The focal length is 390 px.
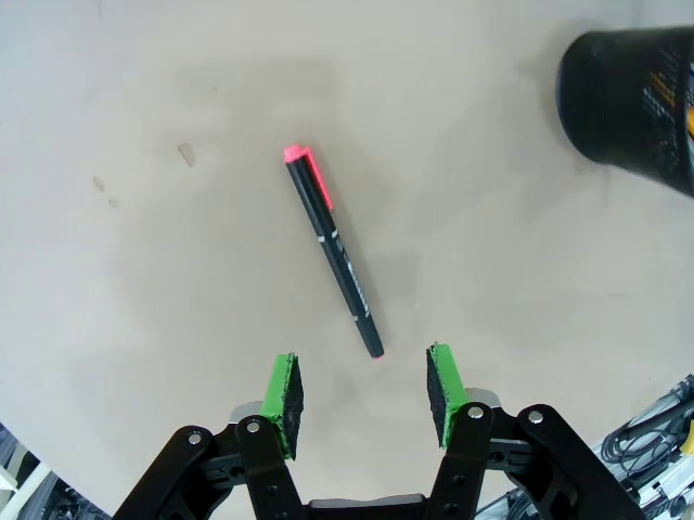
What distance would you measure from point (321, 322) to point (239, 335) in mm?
52

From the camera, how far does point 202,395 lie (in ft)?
0.83

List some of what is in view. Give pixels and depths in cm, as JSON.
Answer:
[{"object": "black pen holder", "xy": [635, 92], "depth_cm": 11.7}]

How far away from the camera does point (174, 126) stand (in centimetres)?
17.9

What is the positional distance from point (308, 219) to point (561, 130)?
0.15m

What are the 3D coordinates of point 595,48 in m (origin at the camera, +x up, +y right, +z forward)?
(0.108, 0.124, 0.145)

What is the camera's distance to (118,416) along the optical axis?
0.863 ft

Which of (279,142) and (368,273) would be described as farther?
(368,273)

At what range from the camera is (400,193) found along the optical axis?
0.20 metres

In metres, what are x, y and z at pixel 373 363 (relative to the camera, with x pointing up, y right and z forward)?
(-0.063, 0.017, 0.247)

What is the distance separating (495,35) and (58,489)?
2.53 metres

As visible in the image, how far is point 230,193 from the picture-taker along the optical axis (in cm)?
19.6

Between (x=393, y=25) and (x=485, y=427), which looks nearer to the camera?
(x=485, y=427)

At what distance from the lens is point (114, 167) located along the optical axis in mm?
185

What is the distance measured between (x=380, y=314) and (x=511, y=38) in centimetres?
17.3

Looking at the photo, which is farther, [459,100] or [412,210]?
[412,210]

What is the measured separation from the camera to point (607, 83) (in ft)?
0.45

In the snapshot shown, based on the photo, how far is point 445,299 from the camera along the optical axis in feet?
0.75
